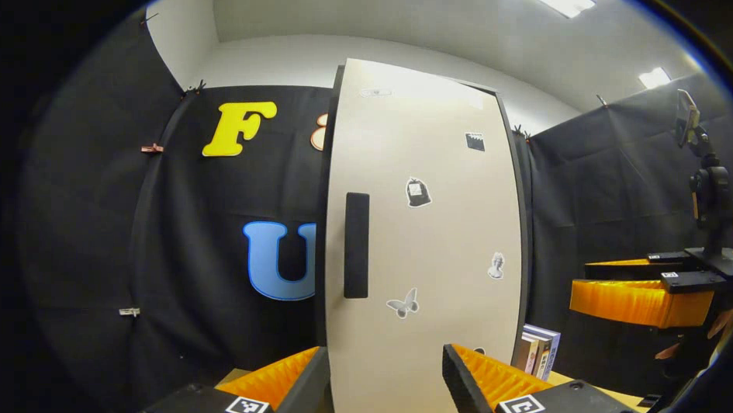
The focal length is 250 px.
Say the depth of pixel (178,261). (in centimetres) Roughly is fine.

around 72 cm

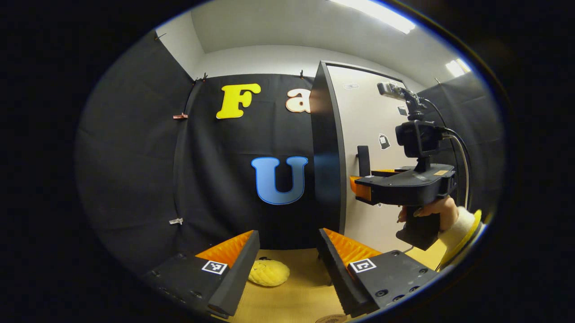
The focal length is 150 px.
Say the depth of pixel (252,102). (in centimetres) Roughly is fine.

around 83 cm

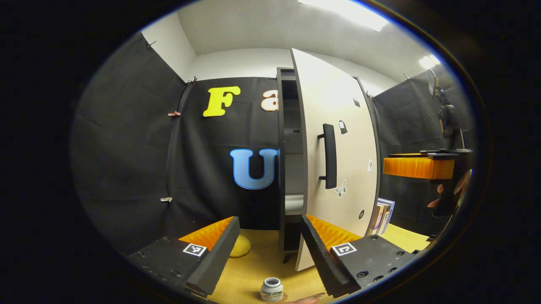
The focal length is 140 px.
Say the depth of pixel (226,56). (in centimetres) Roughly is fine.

around 115 cm

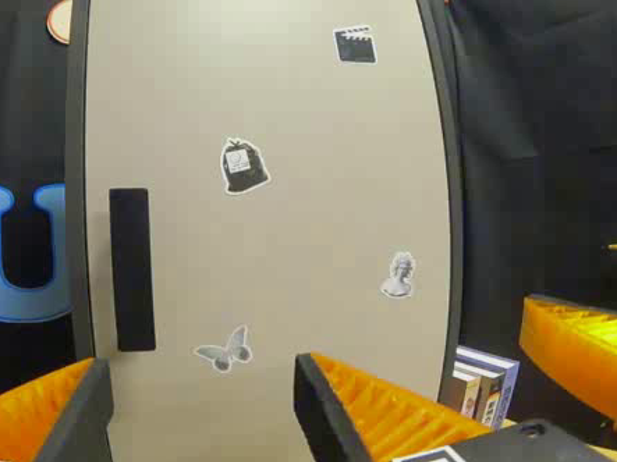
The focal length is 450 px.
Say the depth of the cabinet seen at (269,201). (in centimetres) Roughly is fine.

around 37 cm

